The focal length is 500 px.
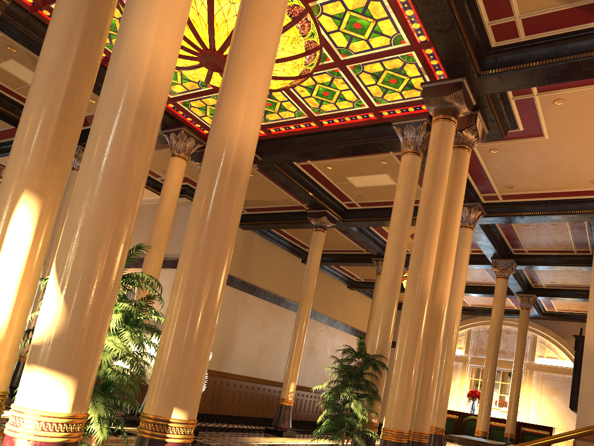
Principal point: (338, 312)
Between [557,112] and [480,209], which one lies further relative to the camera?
[480,209]

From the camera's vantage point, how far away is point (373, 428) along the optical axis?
7712mm

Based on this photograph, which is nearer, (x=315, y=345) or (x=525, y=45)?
(x=525, y=45)

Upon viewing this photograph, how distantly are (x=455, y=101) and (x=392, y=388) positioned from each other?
13.7 feet

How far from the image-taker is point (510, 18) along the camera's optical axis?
20.8 feet

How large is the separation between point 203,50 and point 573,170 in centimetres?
705

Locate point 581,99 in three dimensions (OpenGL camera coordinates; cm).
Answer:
(367, 324, -766)

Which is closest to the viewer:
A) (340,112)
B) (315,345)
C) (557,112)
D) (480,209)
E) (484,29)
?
(484,29)

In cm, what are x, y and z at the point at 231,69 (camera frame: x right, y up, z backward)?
(-78, 175, -363)

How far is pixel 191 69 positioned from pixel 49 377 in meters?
6.48

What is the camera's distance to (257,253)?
55.8 feet

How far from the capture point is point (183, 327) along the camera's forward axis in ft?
10.9

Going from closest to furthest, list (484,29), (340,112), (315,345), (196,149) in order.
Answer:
(484,29), (340,112), (196,149), (315,345)

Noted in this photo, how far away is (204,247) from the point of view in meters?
3.40

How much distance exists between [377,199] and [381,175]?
1438 mm

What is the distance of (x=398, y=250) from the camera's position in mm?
8129

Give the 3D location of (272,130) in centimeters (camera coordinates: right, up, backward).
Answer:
(-135, 367, -1015)

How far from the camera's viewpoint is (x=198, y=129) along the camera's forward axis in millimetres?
10628

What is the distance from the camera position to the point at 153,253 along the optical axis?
9.81 m

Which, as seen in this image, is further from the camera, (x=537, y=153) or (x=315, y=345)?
(x=315, y=345)

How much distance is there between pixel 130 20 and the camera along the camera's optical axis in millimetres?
2876

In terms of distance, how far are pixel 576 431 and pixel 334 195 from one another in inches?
396

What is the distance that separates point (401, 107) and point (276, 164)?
136 inches
